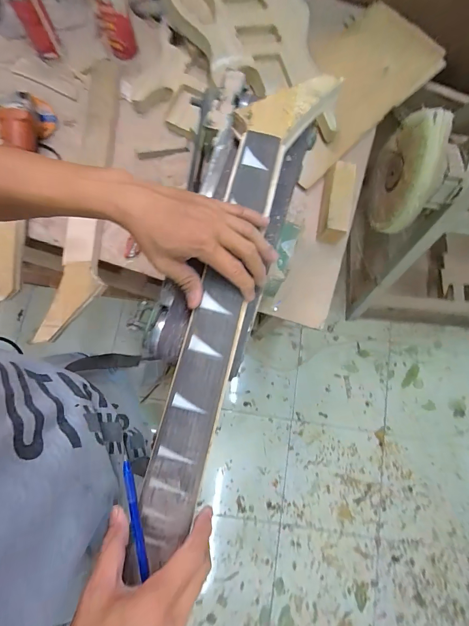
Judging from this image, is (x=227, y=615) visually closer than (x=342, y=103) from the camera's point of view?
No

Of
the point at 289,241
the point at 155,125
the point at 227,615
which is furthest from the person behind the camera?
the point at 227,615

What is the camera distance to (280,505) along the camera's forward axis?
124.4 centimetres

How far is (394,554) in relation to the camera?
1.211 m

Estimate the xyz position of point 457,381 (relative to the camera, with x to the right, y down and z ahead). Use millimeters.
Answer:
(969, 296, 1342)

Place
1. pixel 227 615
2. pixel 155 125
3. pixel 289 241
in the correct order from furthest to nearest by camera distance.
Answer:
pixel 227 615 → pixel 155 125 → pixel 289 241

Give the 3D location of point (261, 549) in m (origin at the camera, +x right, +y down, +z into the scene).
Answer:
(0.105, 0.929, 1.212)

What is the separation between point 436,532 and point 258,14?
1804mm

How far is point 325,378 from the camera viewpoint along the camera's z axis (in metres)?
1.352

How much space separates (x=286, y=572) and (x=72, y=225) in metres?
1.418

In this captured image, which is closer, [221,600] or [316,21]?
[316,21]

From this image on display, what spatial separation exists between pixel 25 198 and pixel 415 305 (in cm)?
133.4

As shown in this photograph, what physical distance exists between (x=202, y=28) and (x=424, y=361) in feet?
4.712

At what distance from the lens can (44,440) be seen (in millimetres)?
263

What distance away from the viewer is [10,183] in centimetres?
29.2

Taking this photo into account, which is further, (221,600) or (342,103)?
(221,600)

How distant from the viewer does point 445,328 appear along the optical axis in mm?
1374

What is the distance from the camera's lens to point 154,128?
74.0 centimetres

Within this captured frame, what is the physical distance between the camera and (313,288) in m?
0.695

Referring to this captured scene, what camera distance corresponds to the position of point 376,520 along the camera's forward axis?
1238 millimetres

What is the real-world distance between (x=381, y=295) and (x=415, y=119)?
690 mm

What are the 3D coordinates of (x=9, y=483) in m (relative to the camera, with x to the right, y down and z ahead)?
(-0.156, 0.118, 0.214)

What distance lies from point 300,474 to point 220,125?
1.276 metres
